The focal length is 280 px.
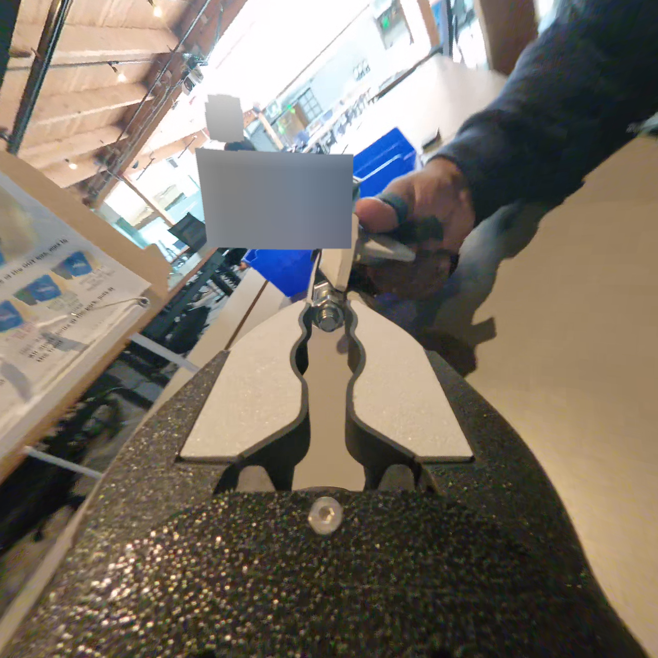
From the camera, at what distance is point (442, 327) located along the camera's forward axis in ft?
0.800

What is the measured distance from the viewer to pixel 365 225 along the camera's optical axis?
177 millimetres

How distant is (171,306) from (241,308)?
4.812ft

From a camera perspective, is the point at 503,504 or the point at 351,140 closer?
the point at 503,504

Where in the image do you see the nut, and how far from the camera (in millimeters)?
(329,317), 131 millimeters

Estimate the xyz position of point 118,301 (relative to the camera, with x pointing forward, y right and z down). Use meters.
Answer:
(0.324, -0.247, -0.032)

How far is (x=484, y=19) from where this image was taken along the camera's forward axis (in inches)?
47.25

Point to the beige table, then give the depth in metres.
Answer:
(569, 320), 0.184 metres

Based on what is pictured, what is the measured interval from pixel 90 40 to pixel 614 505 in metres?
5.858

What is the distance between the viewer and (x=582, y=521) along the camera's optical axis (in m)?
0.121

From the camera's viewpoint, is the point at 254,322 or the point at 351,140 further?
the point at 351,140

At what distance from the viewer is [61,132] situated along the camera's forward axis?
4471mm

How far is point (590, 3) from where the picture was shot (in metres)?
0.216

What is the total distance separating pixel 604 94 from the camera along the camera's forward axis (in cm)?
23.1

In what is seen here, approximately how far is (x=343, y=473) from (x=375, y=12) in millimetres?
6719

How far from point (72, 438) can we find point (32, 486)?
313 millimetres

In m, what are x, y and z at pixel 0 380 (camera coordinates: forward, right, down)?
(0.241, -0.287, 0.045)

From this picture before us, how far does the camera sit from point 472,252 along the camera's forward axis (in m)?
0.289

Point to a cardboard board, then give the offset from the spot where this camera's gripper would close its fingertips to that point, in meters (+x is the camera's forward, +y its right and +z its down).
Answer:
(53, 284), offset (0.147, -0.289, -0.035)

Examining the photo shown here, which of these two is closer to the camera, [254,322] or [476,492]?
[476,492]
